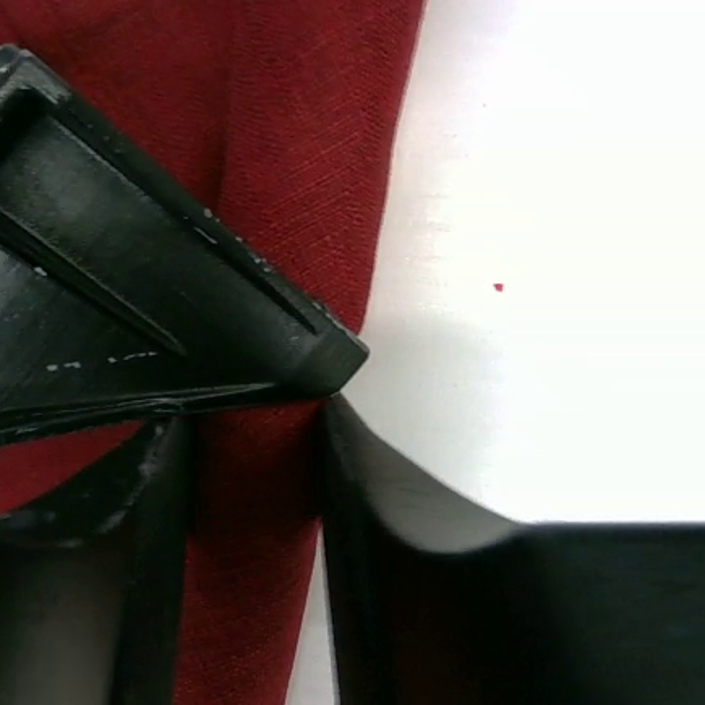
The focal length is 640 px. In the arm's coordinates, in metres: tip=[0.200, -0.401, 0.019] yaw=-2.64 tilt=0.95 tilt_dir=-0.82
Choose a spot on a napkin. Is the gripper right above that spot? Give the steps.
Napkin: pixel (284, 123)
Spot straight below the gripper: (251, 398)
Error right in the picture ≈ 0.015 m
Error up in the picture ≈ 0.057 m
Picture right, in the arm's axes = (cos(yaw), sin(yaw)) = (cos(-2.64), sin(-2.64)) = (-0.877, -0.481)
Picture up, in the arm's axes = (-sin(yaw), cos(yaw)) = (0.481, -0.877)
Move = error right * picture right + error up * picture up = 0.015 * (-0.877, -0.481) + 0.057 * (0.481, -0.877) = (0.014, -0.057) m
Goal = tip + move = (0.200, -0.401) + (0.014, -0.057) = (0.214, -0.458) m
Distance to move = sqrt(0.014^2 + (-0.057)^2) = 0.059 m
Lined up (within 0.02 m)? 0.059 >= 0.02, so no
